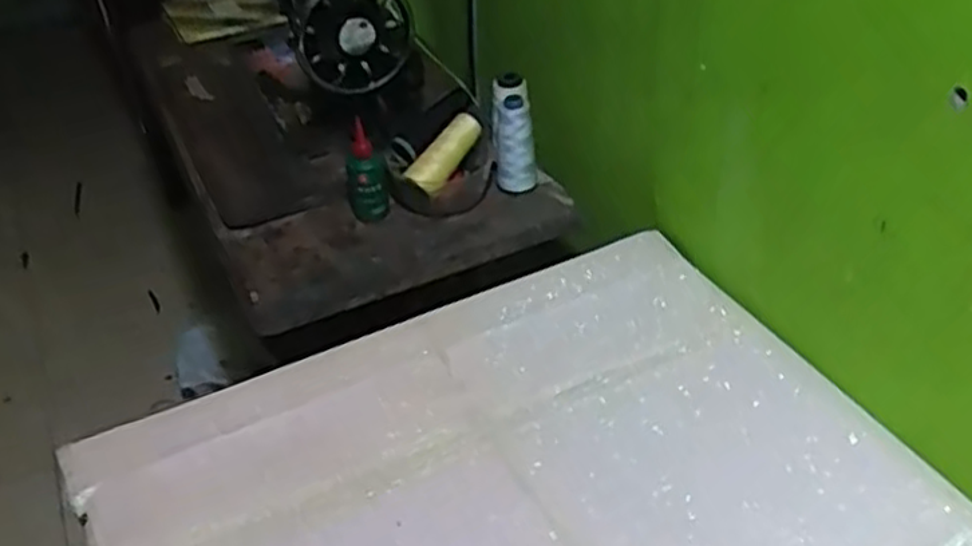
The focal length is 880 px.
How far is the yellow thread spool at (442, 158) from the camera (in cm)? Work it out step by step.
Edge pixels: (478, 120), (417, 186)
Real size ≈ 10.3 cm
Apparent size = √((478 − 417)² + (186 − 120)²) = 90 px
Distance = focal length × real size ÷ apparent size = 880 × 10.3 ÷ 90 = 100.7 cm
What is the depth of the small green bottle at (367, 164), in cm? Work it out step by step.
Edge pixels: (356, 116), (373, 222)
Real size ≈ 12.1 cm
Apparent size = √((373 − 356)² + (222 − 116)²) = 107 px
Distance = focal length × real size ÷ apparent size = 880 × 12.1 ÷ 107 = 99.5 cm
